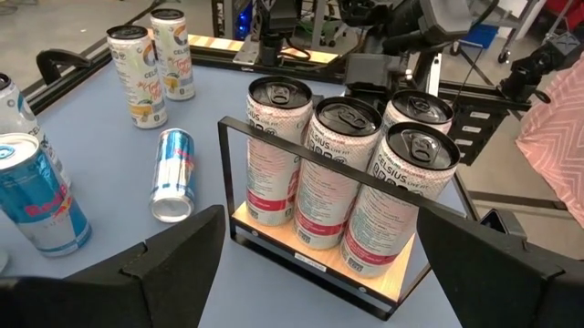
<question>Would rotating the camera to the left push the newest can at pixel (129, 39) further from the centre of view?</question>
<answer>no</answer>
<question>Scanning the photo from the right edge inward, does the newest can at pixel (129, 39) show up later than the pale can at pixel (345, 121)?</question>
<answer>yes</answer>
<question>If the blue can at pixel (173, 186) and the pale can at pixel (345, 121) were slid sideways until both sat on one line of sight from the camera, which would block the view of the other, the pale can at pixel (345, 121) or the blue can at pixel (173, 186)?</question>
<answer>the pale can</answer>
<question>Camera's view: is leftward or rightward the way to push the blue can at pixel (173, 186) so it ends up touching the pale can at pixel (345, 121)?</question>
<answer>rightward</answer>
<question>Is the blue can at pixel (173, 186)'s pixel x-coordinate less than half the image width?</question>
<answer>yes</answer>
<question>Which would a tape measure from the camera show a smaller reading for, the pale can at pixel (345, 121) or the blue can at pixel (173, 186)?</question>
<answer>the pale can</answer>
